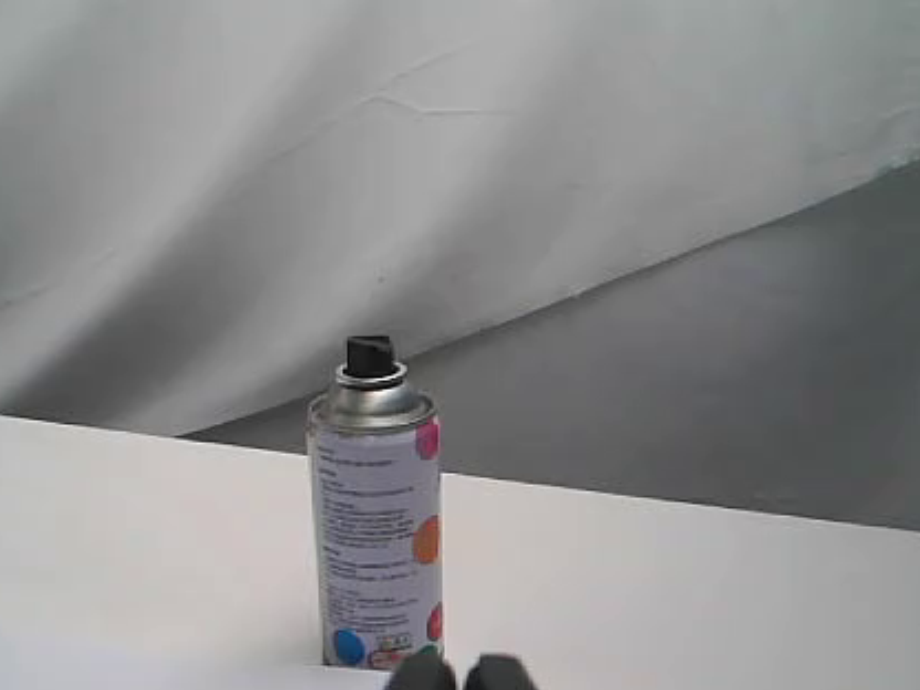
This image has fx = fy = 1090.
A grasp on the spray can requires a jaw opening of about 55 millimetres.
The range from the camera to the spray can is 464 millimetres.
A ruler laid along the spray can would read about 153 millimetres.
